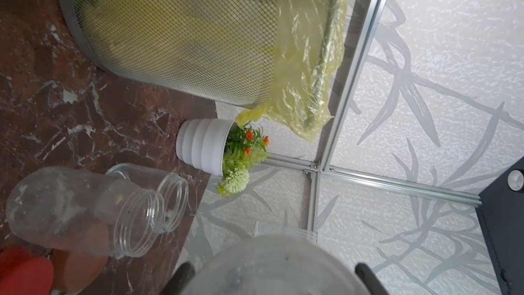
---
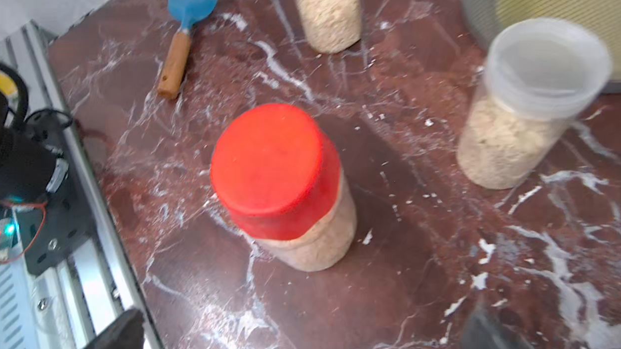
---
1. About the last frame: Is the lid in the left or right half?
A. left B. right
B
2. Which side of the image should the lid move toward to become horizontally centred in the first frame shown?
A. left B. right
B
